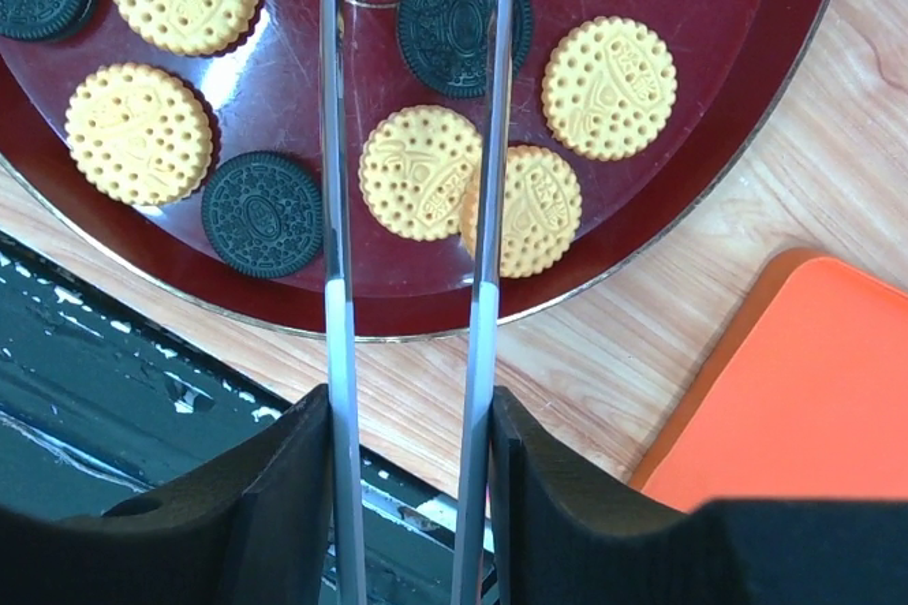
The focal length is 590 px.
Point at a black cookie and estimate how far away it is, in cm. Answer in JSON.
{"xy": [262, 194], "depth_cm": 21.0}
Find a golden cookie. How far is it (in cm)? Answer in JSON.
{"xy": [609, 81], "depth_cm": 20.6}
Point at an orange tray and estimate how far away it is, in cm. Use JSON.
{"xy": [849, 402], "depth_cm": 27.2}
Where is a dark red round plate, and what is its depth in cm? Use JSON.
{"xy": [733, 40], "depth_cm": 21.5}
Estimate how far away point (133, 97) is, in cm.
19.8
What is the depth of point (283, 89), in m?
0.209
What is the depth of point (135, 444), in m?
0.257
